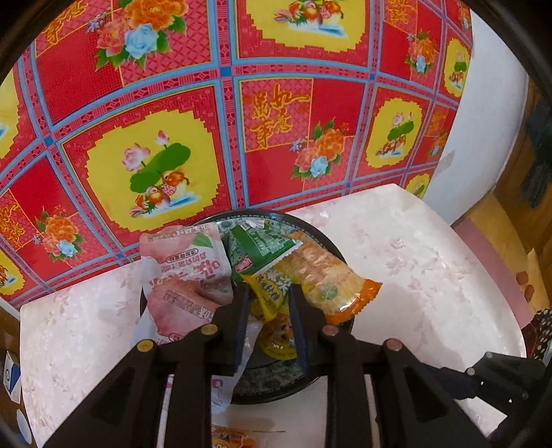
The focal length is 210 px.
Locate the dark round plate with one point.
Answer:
[339, 251]

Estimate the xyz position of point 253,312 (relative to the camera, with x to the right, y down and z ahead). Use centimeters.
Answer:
(-0.8, 4.8, 12.4)

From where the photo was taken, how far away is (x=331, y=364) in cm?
6.3

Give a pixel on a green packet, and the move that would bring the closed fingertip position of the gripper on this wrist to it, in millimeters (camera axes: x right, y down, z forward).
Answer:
(262, 243), offset (-3, -28, 28)

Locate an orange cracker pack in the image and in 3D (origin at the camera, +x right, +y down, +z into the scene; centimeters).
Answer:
[324, 272], at (4.1, 2.7, 14.8)

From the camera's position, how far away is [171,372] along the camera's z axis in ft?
0.209

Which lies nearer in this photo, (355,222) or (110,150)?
(110,150)

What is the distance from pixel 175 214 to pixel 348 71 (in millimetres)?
217

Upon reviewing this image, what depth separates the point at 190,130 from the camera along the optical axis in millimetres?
141

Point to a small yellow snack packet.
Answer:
(269, 287)

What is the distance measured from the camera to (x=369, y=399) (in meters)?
0.109

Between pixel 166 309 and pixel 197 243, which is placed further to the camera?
pixel 197 243

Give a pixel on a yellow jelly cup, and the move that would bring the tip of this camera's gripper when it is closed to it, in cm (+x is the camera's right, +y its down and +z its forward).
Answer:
(279, 336), offset (0.8, 3.0, -0.7)

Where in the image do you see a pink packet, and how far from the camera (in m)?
(186, 272), 0.148 m

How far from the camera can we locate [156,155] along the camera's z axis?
0.143 m

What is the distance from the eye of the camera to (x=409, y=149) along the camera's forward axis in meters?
0.258

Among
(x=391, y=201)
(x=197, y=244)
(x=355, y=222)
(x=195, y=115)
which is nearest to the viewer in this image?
(x=195, y=115)

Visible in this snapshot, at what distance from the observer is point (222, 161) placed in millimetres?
173

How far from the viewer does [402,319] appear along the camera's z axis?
0.147 m

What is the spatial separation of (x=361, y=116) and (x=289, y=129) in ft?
0.294

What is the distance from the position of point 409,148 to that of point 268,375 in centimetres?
34.9

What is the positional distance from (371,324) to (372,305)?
0.059ft

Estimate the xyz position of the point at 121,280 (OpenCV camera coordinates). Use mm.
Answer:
(-153, 48, 180)
